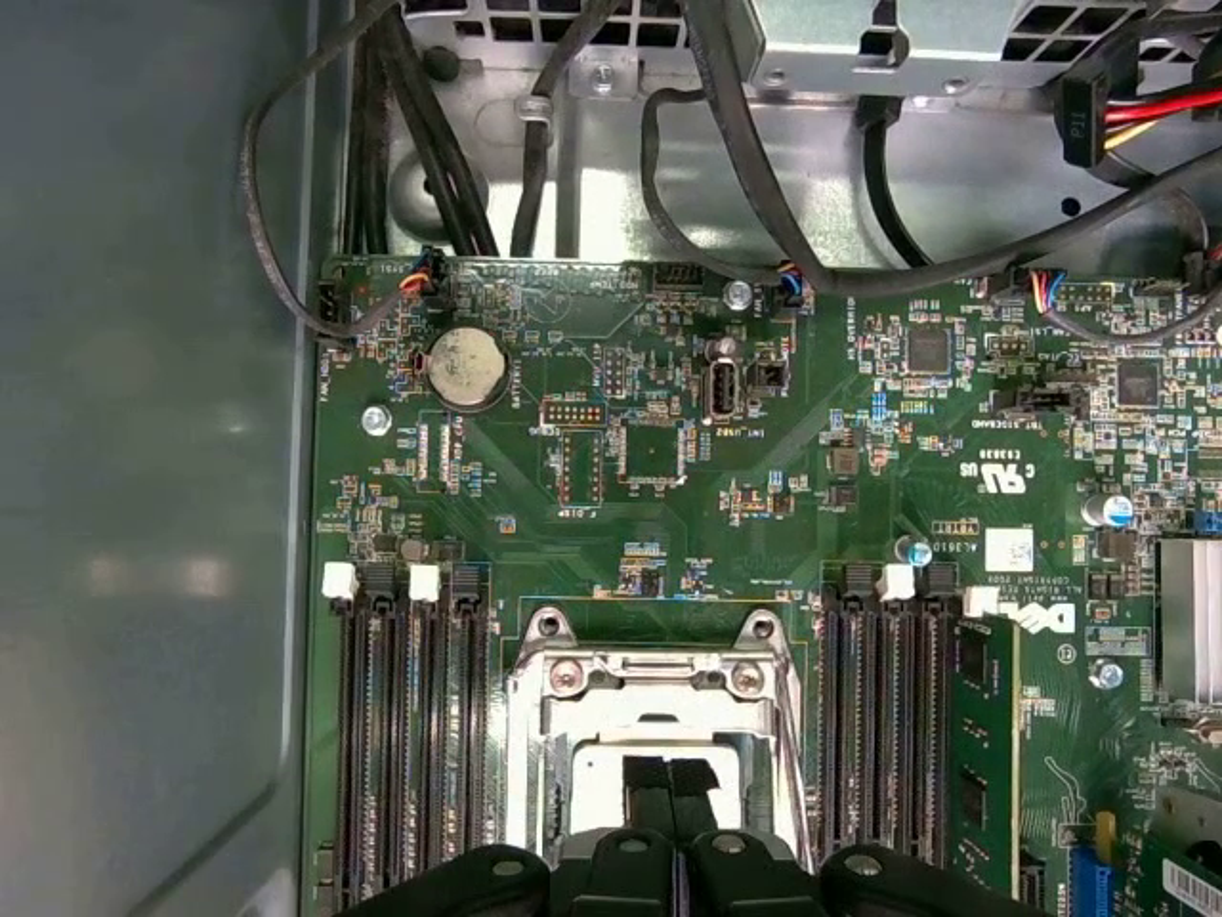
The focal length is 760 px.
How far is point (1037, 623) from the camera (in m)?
0.200
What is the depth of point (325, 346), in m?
0.197
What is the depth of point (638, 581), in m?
0.198
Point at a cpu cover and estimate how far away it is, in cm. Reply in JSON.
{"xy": [659, 673], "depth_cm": 19.3}
